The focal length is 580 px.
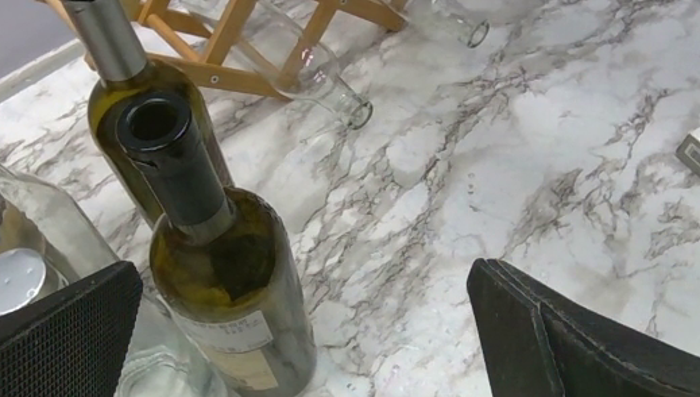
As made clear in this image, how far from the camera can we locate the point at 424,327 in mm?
471

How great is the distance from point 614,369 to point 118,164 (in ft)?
1.13

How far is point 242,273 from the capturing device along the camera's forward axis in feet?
0.94

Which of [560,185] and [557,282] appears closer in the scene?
[557,282]

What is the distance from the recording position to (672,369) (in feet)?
0.26

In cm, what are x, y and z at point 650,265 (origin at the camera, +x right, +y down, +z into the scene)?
(25.0, 5.6, 49.1)

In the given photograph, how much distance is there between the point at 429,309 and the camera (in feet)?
1.57

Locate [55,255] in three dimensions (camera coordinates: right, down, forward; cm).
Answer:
(-16.8, 3.3, 32.8)

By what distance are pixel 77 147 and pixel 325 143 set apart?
0.26 meters

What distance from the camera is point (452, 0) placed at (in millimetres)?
688

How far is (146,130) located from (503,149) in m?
0.41

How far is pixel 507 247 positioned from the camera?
0.51 meters

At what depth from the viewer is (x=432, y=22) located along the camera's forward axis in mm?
668

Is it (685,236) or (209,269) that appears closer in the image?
(209,269)

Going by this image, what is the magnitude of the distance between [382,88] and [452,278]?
0.741 feet

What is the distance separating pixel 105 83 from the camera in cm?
33.2

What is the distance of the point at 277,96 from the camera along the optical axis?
1.979 feet

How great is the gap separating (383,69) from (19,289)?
459 millimetres

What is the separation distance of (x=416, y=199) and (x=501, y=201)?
76 millimetres

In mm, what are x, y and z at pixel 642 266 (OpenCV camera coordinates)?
(243, 57, 491)

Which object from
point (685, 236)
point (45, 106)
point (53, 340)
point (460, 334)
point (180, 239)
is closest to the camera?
point (53, 340)

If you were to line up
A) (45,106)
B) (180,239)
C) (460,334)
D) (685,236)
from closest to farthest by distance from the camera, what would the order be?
(180,239) → (460,334) → (685,236) → (45,106)
